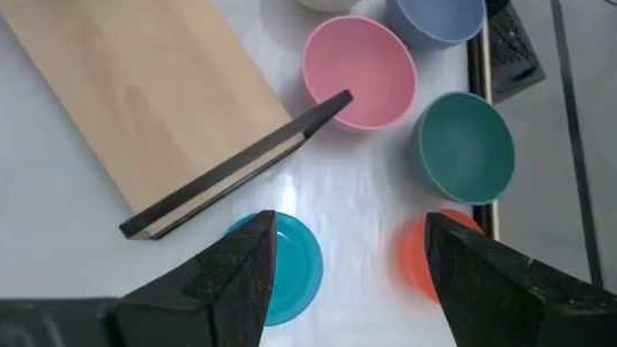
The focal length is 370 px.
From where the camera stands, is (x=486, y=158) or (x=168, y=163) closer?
(x=168, y=163)

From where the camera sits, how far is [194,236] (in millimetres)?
431

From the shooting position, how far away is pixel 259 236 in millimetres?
86

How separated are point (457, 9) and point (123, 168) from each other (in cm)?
52.9

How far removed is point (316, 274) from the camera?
43.9 centimetres

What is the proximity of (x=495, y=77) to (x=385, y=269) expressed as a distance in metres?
0.832

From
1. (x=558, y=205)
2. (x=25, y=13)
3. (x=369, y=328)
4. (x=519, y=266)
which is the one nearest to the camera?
(x=519, y=266)

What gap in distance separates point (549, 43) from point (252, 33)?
7.752 ft

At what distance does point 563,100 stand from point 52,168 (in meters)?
2.515

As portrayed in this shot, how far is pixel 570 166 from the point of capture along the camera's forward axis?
79.92 inches

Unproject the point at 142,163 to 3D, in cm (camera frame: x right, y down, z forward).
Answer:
(-17.4, -1.1, 38.7)

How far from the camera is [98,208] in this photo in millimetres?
406

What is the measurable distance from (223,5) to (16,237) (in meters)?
0.364

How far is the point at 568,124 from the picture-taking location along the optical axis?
2089 millimetres

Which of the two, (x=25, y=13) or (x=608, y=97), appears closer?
(x=25, y=13)

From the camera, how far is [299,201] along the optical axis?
18.64 inches

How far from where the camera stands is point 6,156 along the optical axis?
1.278 feet

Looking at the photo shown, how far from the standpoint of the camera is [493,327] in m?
0.071

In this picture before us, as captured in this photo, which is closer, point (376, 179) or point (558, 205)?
point (376, 179)

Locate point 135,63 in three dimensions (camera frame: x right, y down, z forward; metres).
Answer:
(-0.191, -0.122, 0.404)

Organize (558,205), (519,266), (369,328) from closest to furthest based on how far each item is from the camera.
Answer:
(519,266) < (369,328) < (558,205)

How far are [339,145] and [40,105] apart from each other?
0.355m

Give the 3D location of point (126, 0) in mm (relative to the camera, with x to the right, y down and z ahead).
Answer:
(-206, -196, 412)
